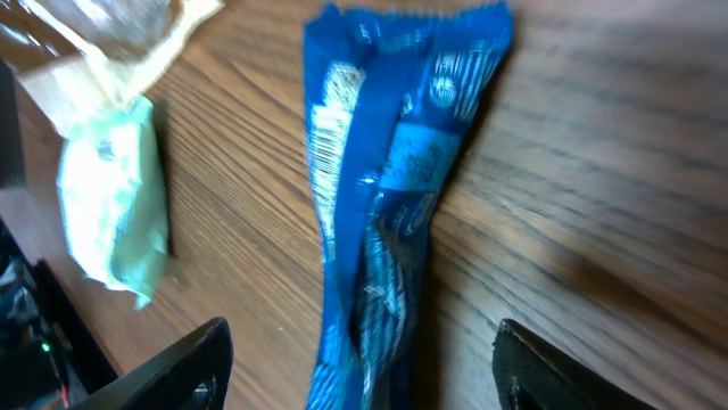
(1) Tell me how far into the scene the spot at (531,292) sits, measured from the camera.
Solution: 11.3 cm
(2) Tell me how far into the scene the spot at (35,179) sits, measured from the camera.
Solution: 44.2 cm
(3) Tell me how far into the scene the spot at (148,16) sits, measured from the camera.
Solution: 18.2 cm
